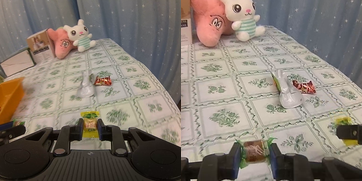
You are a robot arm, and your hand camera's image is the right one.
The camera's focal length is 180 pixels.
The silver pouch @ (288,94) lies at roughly 352 mm from the camera.
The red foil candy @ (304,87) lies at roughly 393 mm from the camera.
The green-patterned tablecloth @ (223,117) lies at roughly 300 mm from the camera.
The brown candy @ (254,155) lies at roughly 130 mm from the camera.
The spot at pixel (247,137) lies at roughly 275 mm from the camera.
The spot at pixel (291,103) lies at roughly 345 mm from the camera.
